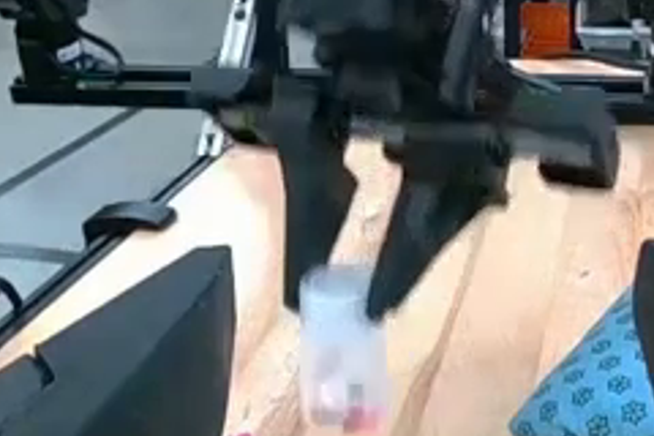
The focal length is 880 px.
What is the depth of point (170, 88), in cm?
84.6
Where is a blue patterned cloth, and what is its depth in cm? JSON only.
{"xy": [589, 426], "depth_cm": 32.1}
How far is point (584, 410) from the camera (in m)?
0.33
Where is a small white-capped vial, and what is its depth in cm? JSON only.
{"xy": [347, 385], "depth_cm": 34.5}
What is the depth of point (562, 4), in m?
2.70
